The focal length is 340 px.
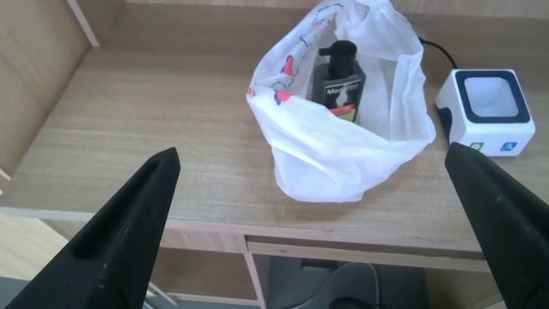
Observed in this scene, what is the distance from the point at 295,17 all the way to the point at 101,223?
0.654 metres

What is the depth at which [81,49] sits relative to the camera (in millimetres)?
606

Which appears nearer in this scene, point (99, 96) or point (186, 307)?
point (99, 96)

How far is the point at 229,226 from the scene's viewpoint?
41.9 cm

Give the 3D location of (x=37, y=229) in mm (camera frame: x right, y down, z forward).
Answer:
(-416, 132, 601)

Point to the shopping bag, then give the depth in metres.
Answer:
(311, 176), 0.384 metres

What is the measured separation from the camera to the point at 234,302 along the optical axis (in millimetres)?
941

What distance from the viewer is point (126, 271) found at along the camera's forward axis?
0.087 meters

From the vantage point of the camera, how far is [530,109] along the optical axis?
1.747 feet

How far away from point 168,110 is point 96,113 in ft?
0.355

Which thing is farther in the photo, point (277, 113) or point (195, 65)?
point (195, 65)

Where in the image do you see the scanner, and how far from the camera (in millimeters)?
(485, 106), 452 millimeters

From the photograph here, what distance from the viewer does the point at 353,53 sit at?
405 millimetres

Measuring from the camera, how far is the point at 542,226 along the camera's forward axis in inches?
3.47

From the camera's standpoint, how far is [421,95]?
47.5 centimetres

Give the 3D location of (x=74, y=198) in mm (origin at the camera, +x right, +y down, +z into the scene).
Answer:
(-254, 56, 440)

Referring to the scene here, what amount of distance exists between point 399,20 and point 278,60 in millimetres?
207

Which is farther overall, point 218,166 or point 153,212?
point 218,166

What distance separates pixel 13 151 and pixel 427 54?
675 millimetres
